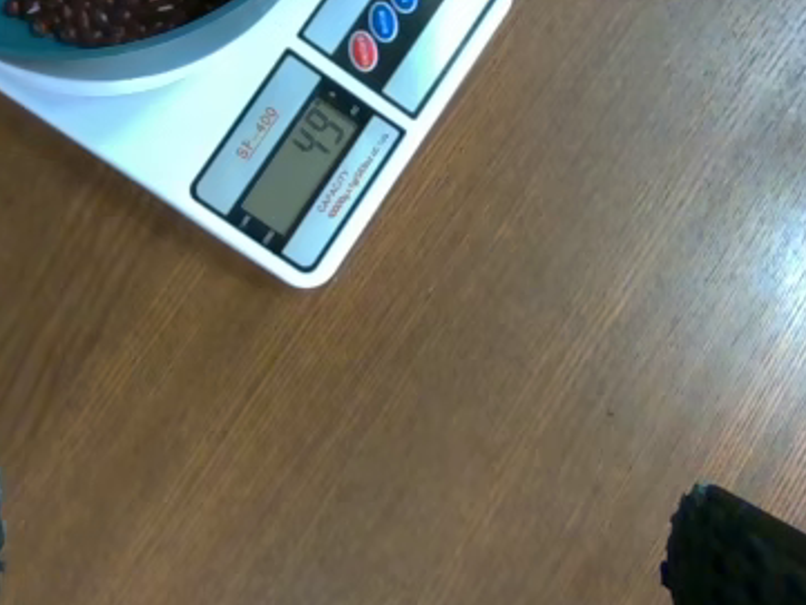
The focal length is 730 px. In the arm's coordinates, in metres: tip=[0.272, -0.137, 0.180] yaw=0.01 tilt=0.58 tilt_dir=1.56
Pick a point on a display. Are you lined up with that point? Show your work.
Display: pixel (324, 130)
Spot straight below the gripper: (336, 409)
Error right in the picture: about -0.006 m
Error up in the picture: about 0.107 m
Picture right, in the arm's axes = (cos(yaw), sin(yaw)) = (cos(0.01), sin(0.01)) = (1.000, 0.010)
Picture up, in the arm's axes = (-sin(yaw), cos(yaw)) = (-0.010, 1.000)
Move = error right * picture right + error up * picture up = -0.006 * (1.000, 0.010) + 0.107 * (-0.010, 1.000) = (-0.007, 0.107) m
Target = tip + move = (0.272, -0.137) + (-0.007, 0.107) = (0.265, -0.030) m
Length of the move = sqrt((-0.007)^2 + 0.107^2) = 0.107 m
Lined up (within 0.02 m)? 0.107 >= 0.02, so no
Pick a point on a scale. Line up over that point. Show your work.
Scale: pixel (273, 139)
Spot straight below the gripper: (336, 409)
Error right in the picture: about -0.025 m
Error up in the picture: about 0.102 m
Picture right, in the arm's axes = (cos(yaw), sin(yaw)) = (cos(0.01), sin(0.01)) = (1.000, 0.010)
Picture up, in the arm's axes = (-sin(yaw), cos(yaw)) = (-0.010, 1.000)
Move = error right * picture right + error up * picture up = -0.025 * (1.000, 0.010) + 0.102 * (-0.010, 1.000) = (-0.026, 0.102) m
Target = tip + move = (0.272, -0.137) + (-0.026, 0.102) = (0.246, -0.035) m
Length of the move = sqrt((-0.026)^2 + 0.102^2) = 0.105 m
Lined up before moving (within 0.02 m)? 0.105 >= 0.02, so no
